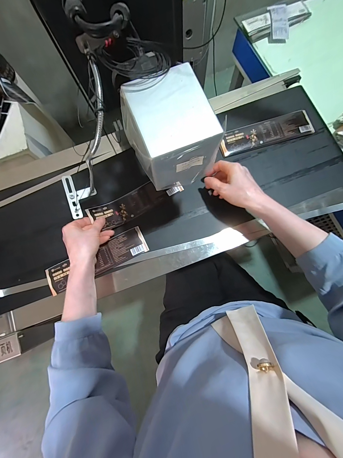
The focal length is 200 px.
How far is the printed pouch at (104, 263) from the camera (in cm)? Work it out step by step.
Endpoints: (48, 284), (144, 238)
True size: about 24.6 cm
Apparent size = sqrt((144 - 48)^2 + (284 - 238)^2) = 106 px
Depth = focal length * true size / apparent size = 200 * 24.6 / 106 = 46.4 cm
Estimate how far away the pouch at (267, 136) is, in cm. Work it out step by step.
Endpoints: (219, 147), (311, 122)
True size: about 24.4 cm
Apparent size = sqrt((311 - 219)^2 + (147 - 122)^2) = 95 px
Depth = focal length * true size / apparent size = 200 * 24.4 / 95 = 51.4 cm
